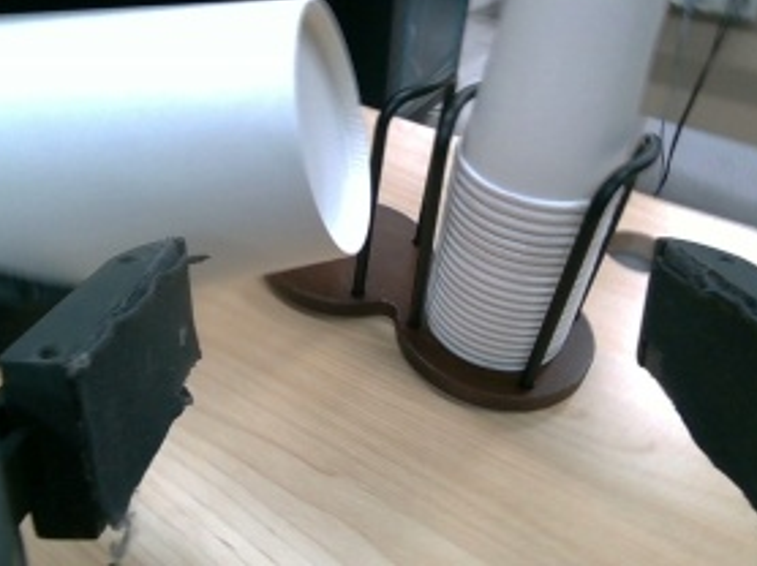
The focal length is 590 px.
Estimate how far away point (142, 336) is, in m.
0.074
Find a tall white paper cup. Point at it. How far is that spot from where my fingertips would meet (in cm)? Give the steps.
Where the fingertips would meet: pixel (415, 273), depth ≈ 11.2 cm
Tall white paper cup: pixel (551, 134), depth ≈ 22.4 cm
Forward = object depth − fingertip depth = 22.4 − 11.2 = 11.2 cm
Right of the fingertips ≈ 6.0 cm
Down from the fingertips ≈ -4.6 cm
Total distance = √(forward² + right² + down²) = √(11.2² + 6.0² + (-4.6)²) = 13.5 cm
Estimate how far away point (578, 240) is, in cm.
23.7
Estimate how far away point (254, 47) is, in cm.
10.6
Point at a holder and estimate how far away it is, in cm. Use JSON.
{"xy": [333, 287], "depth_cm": 33.5}
